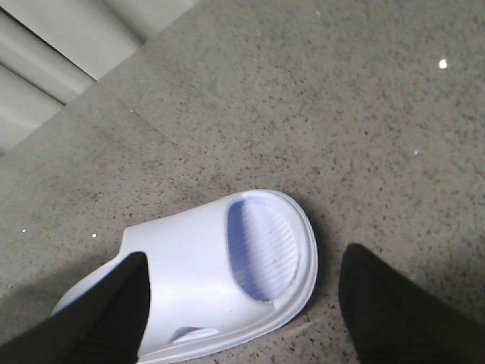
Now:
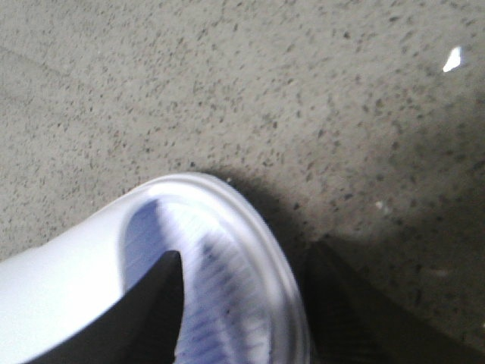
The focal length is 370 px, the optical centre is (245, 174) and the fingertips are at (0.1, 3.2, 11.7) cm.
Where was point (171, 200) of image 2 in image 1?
[254, 201]
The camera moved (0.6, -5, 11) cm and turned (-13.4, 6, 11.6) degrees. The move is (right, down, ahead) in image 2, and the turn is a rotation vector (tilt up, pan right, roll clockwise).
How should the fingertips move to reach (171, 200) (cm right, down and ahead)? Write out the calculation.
In image 1: (254, 201)
Lens distortion: small
With the camera's turn undone = (254, 201) rotated by (13.4, -6, -11.6) degrees = (212, 116)
Parallax in y = 116 − 200 = -84 px
Pixels from centre = 116 − 174 = -58 px
Depth = (focal length × move down − pixels from centre × move ahead) ÷ parallax = (370 × (-5) − (-58) × 11) ÷ (-84) = (-1850 − (-638)) ÷ (-84) = -1212 ÷ (-84) = 14.4 cm
Right of the camera = (x − centre x) × depth ÷ focal length = (171 − 245) × 14.4 ÷ 370 = -2.9 cm
Down from the camera = (y − centre y) × depth ÷ focal length = (200 − 174) × 14.4 ÷ 370 = 1.0 cm
Offset = (right, down, depth) − fingertips = (-2.9, 1.0, 14.4) − (0.1, 3.2, 11.7) = (-3.0, -2.2, 2.7) cm
Between the fingers? no
